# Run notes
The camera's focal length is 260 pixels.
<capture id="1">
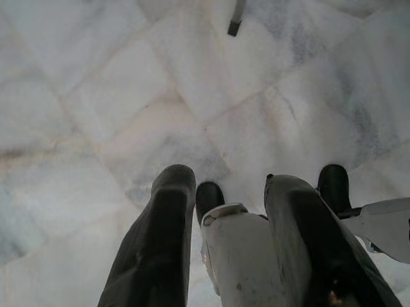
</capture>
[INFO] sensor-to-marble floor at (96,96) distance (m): 0.640
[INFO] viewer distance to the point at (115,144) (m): 0.645
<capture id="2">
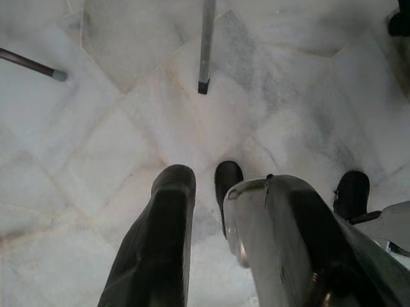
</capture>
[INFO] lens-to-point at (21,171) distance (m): 0.675
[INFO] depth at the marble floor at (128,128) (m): 0.656
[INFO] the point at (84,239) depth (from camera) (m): 0.674
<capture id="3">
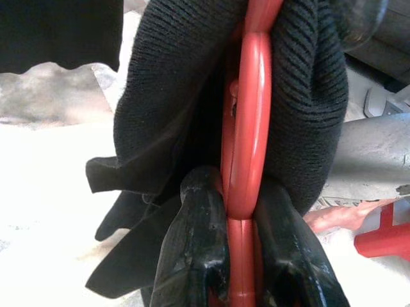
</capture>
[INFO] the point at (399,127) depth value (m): 0.251
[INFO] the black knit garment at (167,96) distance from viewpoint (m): 0.081
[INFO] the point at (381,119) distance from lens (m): 0.273
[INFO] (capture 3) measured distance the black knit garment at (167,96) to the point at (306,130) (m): 0.043
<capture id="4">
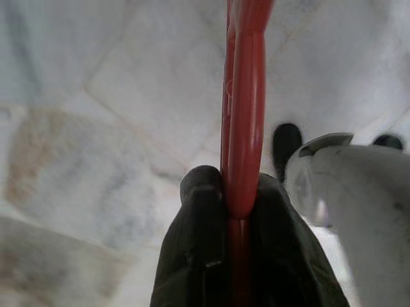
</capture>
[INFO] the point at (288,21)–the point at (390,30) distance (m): 0.226
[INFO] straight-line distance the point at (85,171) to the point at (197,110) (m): 0.337
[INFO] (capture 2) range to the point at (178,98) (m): 0.647
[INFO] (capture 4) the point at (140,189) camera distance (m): 0.683
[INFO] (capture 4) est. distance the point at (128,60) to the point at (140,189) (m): 0.327
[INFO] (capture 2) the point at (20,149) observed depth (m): 0.672
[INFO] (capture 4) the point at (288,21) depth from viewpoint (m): 0.586
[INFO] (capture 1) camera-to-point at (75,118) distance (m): 0.644
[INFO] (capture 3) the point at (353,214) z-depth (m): 0.811
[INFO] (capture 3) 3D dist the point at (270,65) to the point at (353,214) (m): 0.890
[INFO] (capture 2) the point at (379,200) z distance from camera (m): 0.638
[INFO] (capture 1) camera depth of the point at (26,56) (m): 0.636
